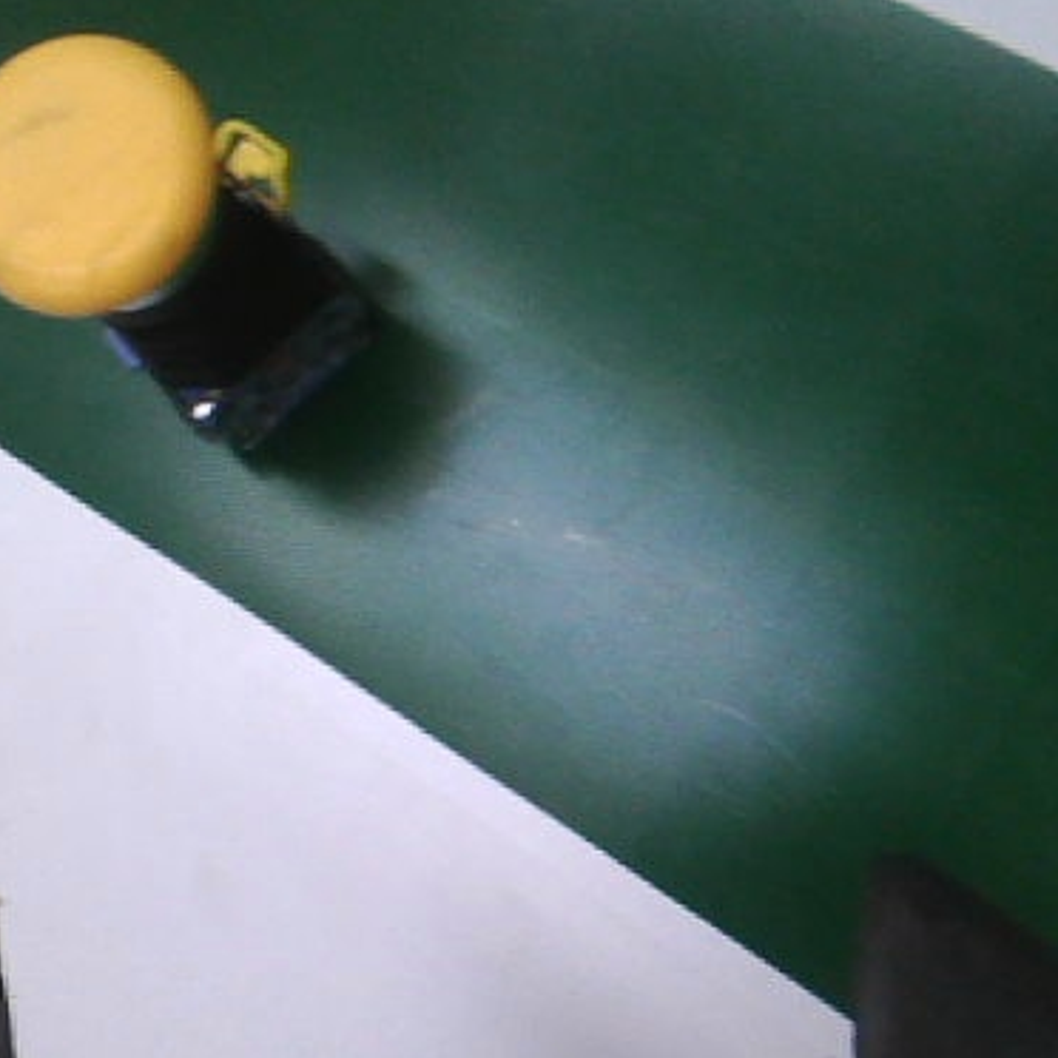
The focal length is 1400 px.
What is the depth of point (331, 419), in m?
0.25
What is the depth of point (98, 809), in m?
0.33
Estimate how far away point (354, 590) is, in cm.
24.6
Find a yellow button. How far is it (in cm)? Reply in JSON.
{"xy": [81, 169], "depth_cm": 18.7}
